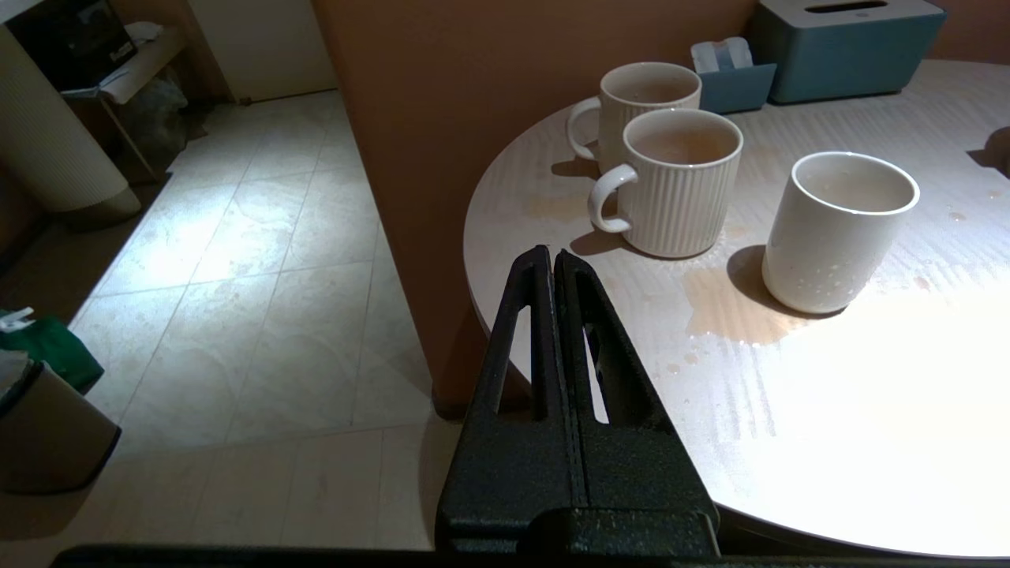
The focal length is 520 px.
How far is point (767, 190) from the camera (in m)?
0.506
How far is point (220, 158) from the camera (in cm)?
196.9
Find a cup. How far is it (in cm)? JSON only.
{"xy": [836, 229], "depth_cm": 33.5}
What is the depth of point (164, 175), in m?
1.924
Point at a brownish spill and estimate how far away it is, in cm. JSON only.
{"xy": [723, 312], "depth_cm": 40.2}
